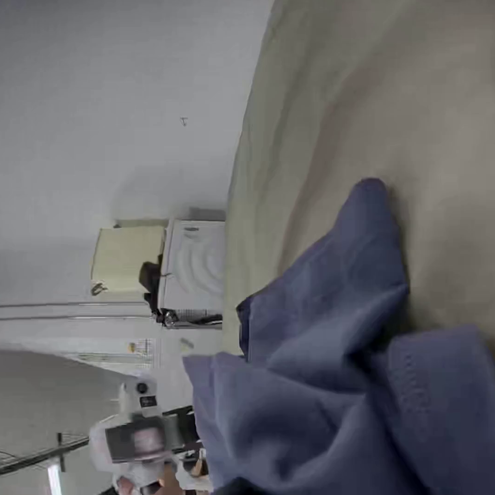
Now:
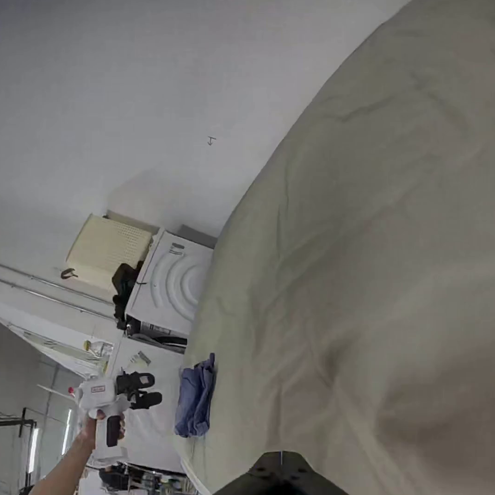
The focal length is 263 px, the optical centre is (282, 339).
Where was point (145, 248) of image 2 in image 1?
[161, 241]
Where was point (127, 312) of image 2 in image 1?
[161, 306]
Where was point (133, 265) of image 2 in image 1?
[154, 261]
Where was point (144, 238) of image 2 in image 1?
[157, 233]
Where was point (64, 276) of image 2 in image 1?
[95, 293]
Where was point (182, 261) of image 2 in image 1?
[199, 242]
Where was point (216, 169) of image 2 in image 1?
[200, 145]
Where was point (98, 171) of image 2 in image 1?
[92, 188]
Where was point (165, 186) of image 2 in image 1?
[159, 178]
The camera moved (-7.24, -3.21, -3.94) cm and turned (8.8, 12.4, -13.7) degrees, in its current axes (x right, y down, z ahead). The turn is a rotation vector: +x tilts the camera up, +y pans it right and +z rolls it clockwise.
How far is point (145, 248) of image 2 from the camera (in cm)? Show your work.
Match in image 1: (161, 241)
Lens distortion: too large to triangulate
Estimated depth ~ 135.0 cm
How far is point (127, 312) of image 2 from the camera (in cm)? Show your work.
Match in image 1: (161, 306)
Lens distortion: too large to triangulate
Estimated depth ~ 109.9 cm
